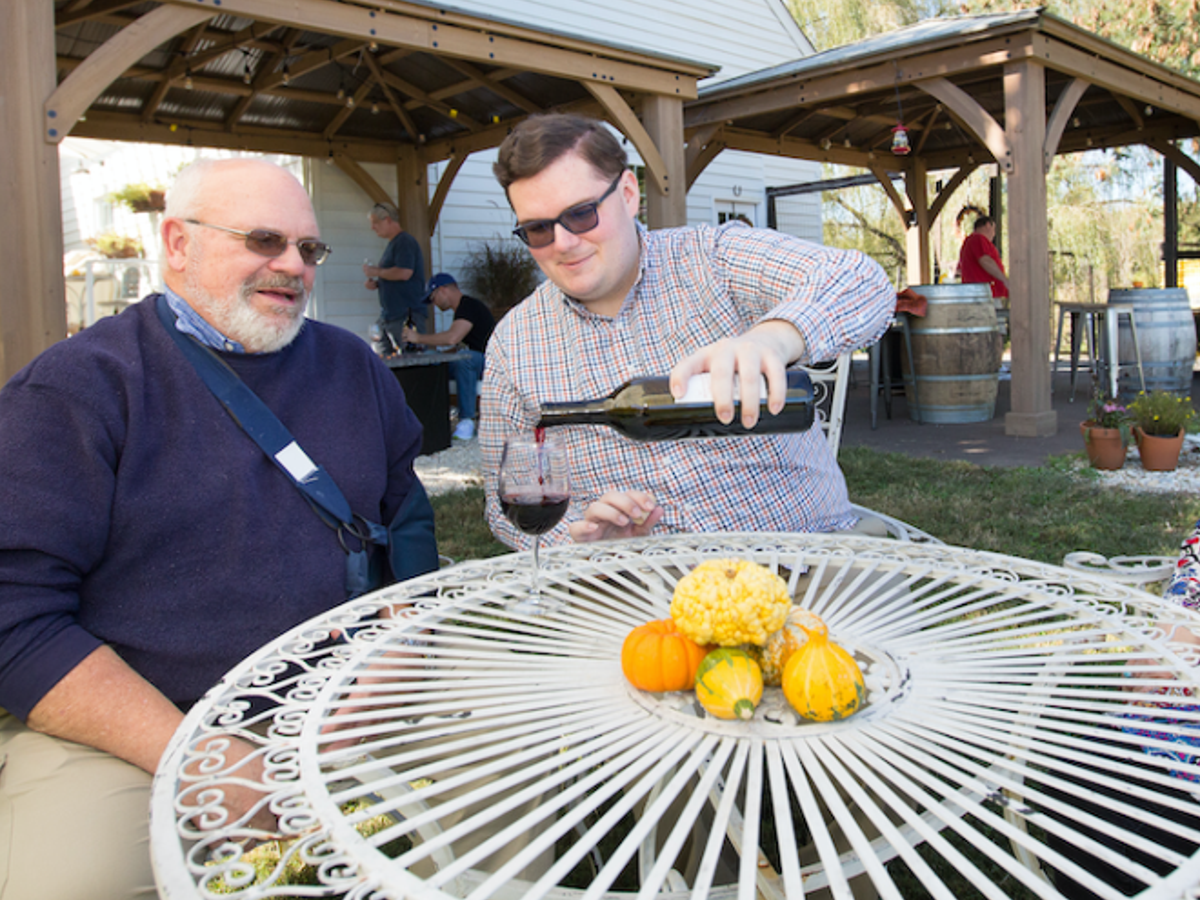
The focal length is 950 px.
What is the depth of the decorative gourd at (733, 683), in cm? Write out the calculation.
Endpoints: (728, 647), (728, 719)
Actual size ≈ 8.4 cm
Size in the image = 719 - 647 = 72 px
Distance from the camera = focal length × actual size / size in the image = 950 × 8.4 / 72 = 110.8 cm
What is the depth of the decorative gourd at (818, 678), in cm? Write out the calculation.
Endpoints: (822, 634), (822, 722)
Actual size ≈ 10.2 cm
Size in the image = 722 - 634 = 88 px
Distance from the camera = focal length × actual size / size in the image = 950 × 10.2 / 88 = 110.1 cm
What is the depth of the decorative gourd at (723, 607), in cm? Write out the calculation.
Endpoints: (670, 605), (791, 605)
Actual size ≈ 14.8 cm
Size in the image = 791 - 670 = 121 px
Distance from the camera = focal length × actual size / size in the image = 950 × 14.8 / 121 = 116.2 cm
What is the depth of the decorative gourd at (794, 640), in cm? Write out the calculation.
Endpoints: (763, 680), (824, 622)
Actual size ≈ 10.6 cm
Size in the image = √((824 - 763)² + (680 - 622)²) = 84 px
Distance from the camera = focal length × actual size / size in the image = 950 × 10.6 / 84 = 119.9 cm
